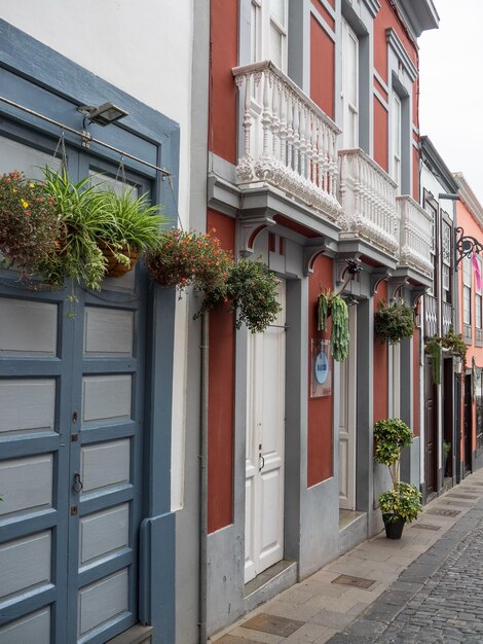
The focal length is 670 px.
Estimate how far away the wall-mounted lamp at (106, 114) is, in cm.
420.3
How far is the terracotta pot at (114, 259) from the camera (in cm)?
424.6
